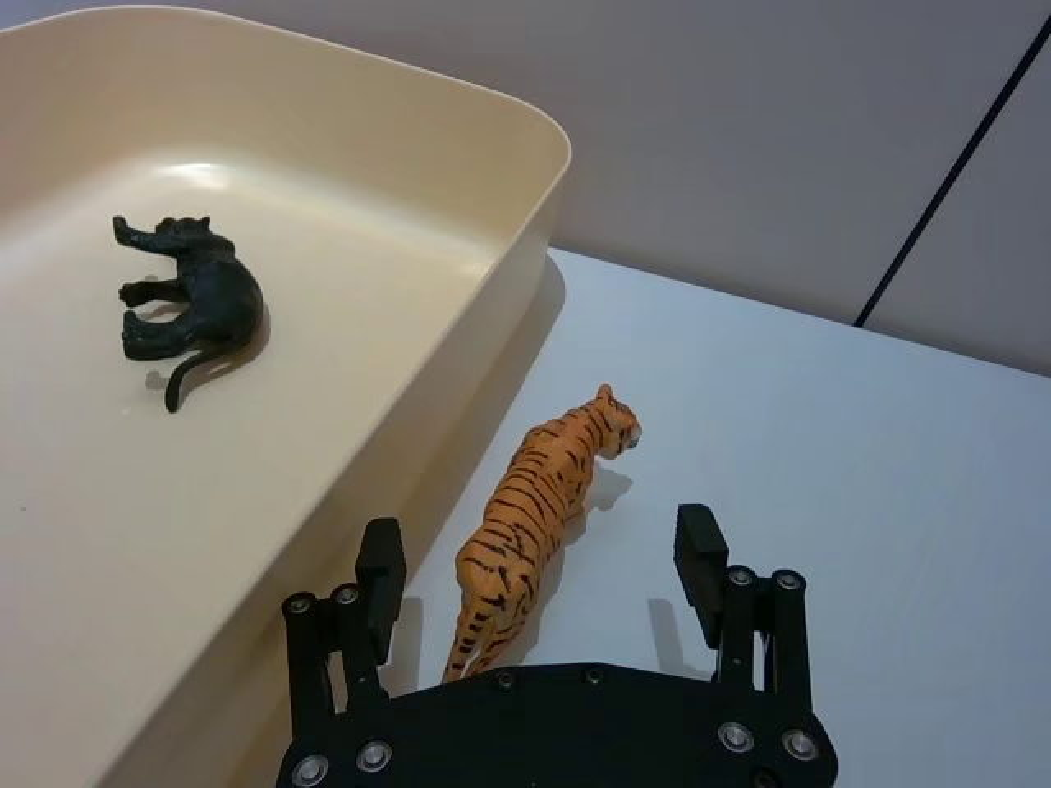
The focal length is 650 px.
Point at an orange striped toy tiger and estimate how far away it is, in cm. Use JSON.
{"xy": [542, 491], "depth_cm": 18.1}
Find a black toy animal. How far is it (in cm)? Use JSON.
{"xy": [220, 320], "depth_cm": 25.4}
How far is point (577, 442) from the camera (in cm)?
19.4
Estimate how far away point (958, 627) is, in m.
0.232
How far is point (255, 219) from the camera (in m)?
0.335
